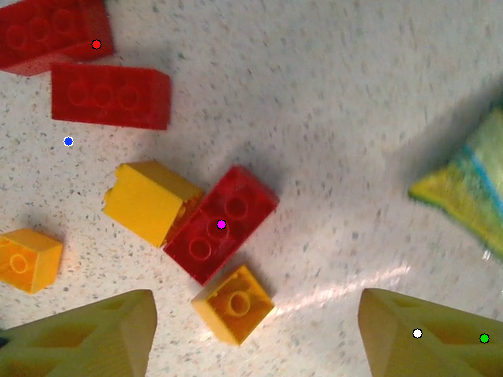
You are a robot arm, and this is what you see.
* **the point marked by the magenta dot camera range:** 168 mm.
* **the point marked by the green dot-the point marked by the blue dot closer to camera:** The point marked by the green dot.
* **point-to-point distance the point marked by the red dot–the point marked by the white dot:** 197 mm.
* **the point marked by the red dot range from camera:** 171 mm.
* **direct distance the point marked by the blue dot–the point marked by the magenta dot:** 121 mm.
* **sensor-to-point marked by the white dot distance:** 64 mm.
